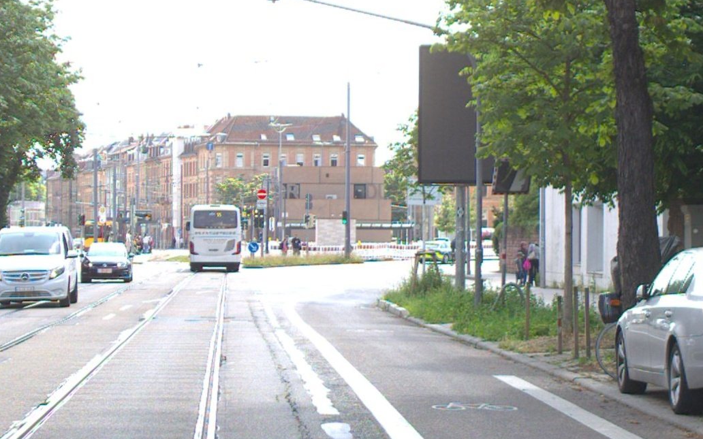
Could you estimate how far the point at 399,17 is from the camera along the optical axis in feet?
149

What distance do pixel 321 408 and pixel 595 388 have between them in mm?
4900

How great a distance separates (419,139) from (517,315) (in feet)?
70.3

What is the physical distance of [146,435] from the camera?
18.0 m

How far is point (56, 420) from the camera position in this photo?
19707mm

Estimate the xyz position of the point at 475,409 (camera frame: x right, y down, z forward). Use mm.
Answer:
(1130, 1713, 21246)

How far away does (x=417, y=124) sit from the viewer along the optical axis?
58945mm

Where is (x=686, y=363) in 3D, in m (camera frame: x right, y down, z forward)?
(2.90, 1.24, 20.33)

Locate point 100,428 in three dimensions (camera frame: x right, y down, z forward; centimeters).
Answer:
(-201, 166, 1860)

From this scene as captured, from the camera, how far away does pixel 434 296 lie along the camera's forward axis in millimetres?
56567

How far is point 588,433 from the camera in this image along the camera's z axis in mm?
18898

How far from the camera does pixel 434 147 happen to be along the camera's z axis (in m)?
59.2

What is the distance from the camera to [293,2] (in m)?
45.1

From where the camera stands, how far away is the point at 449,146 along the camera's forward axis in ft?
171

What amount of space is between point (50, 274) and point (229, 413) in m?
33.9
